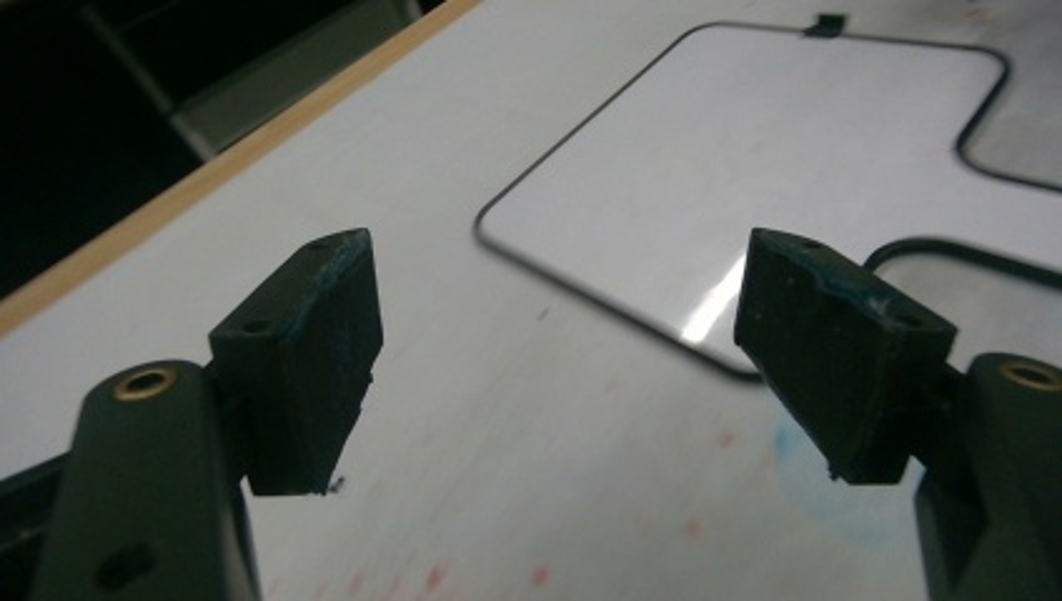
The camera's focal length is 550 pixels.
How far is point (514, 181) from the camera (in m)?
0.275
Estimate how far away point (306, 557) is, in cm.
17.7
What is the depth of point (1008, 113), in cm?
22.1
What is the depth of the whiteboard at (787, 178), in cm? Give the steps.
Physical span: about 18.4 cm
Opposite edges: (538, 262), (966, 119)
Span in the image = sqrt((966 - 538)^2 + (262 - 119)^2) = 451 px
Distance = focal length * physical span / span in the image = 550 * 18.4 / 451 = 22.4 cm
